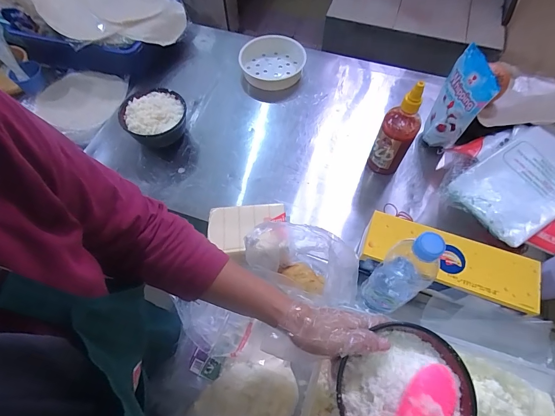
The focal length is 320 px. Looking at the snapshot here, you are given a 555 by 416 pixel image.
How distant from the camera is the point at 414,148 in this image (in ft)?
2.50

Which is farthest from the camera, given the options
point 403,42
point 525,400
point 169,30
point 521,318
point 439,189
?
point 403,42

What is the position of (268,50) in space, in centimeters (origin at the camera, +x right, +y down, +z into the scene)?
(-2.5, -43.1, 88.7)

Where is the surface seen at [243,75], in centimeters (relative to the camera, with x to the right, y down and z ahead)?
(-8.9, -34.7, 85.2)

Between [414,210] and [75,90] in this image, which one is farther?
[75,90]

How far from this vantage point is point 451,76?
2.196ft

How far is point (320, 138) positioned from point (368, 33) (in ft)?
3.00

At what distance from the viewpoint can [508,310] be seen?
0.52m

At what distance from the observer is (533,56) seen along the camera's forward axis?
1.37 m

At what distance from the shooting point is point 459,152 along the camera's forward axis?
2.204ft

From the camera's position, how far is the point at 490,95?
1.902 feet

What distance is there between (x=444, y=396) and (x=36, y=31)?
1134 mm

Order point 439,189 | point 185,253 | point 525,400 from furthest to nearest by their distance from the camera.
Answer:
point 439,189 > point 525,400 > point 185,253

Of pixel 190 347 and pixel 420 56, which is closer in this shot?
pixel 190 347

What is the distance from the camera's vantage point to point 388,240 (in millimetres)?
558

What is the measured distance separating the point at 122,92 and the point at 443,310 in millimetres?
894

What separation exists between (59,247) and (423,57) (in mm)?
1564

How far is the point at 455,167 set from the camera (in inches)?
26.03

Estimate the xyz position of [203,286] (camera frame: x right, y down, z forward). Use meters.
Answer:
(-0.092, 0.097, 0.401)

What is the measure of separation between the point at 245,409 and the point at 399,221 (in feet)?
1.25

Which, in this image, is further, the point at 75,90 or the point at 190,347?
the point at 75,90

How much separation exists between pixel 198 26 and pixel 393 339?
39.44 inches

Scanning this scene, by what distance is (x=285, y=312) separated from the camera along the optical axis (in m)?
0.38
